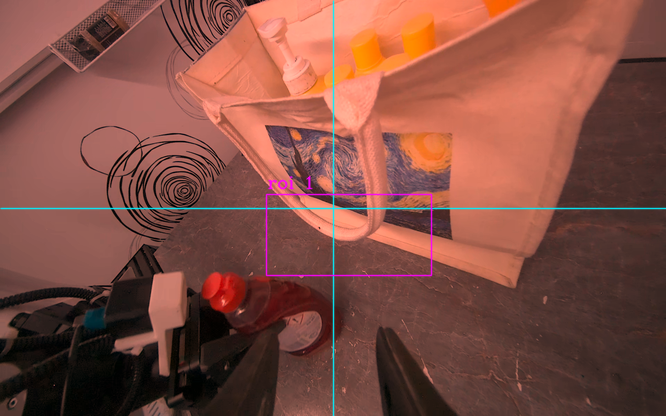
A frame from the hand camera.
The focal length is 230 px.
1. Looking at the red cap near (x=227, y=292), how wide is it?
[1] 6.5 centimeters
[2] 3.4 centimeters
2
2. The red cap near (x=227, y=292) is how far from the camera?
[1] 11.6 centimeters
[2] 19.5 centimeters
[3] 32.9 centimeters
2
